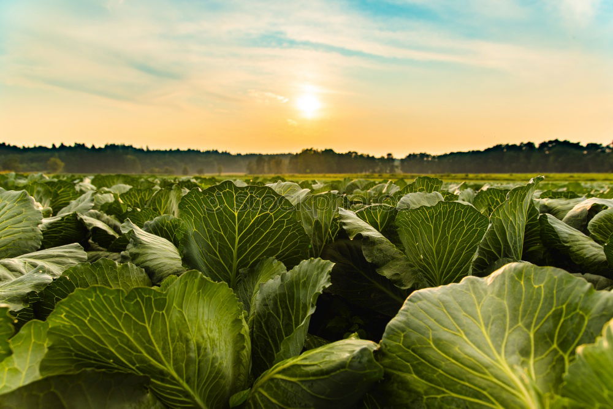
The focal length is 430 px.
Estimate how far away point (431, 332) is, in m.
0.685
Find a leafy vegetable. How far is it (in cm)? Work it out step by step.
Position in the image: (239, 230)
Endpoints: (185, 230), (303, 230)
Size in pixels = 303 − 185 = 118 px
Physical size ≈ 28.0 cm
Distance from the camera = focal length × physical size ÷ size in pixels = 430 × 28.0 ÷ 118 = 102.0 cm
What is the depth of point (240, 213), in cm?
100.0
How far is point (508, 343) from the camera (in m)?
0.662
